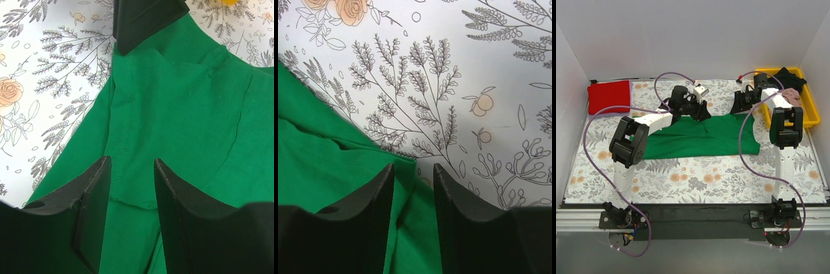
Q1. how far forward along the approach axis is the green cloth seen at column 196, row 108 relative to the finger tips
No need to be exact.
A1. Approx. 11 centimeters

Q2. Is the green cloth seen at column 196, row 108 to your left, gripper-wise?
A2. No

